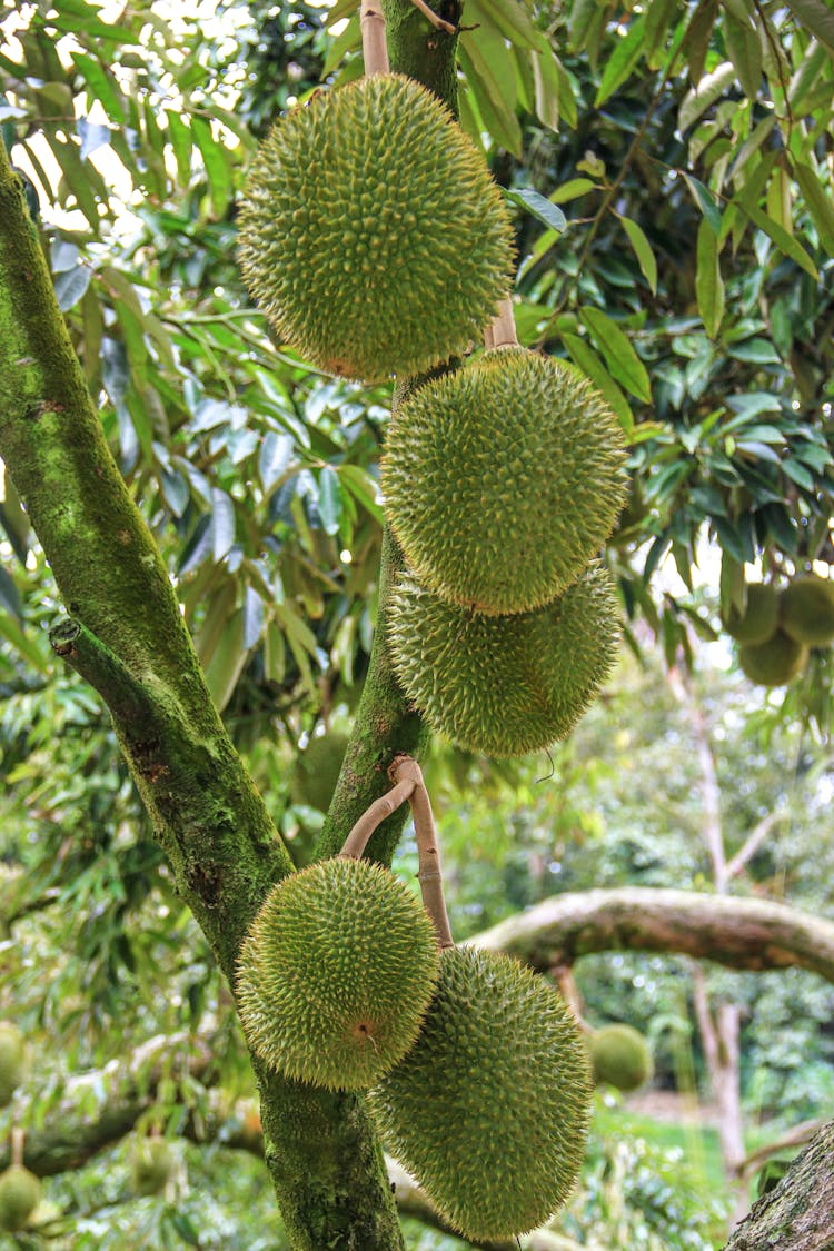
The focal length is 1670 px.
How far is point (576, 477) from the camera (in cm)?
115.9
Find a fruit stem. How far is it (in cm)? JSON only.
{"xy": [425, 849], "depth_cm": 118.4}
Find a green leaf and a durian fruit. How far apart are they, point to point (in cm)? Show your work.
Green leaf: at (710, 279), depth ≈ 153.1 cm
Durian fruit: at (374, 230), depth ≈ 109.8 cm
Gap in the image plane ≈ 30.1 cm
Depth gap = 153.1 - 109.8 = 43.3 cm
Total distance = sqrt(gap in the image plane^2 + depth gap^2) = sqrt(30.1^2 + 43.3^2) = 52.7 cm
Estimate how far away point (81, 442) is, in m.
1.181
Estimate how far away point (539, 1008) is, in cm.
116.9
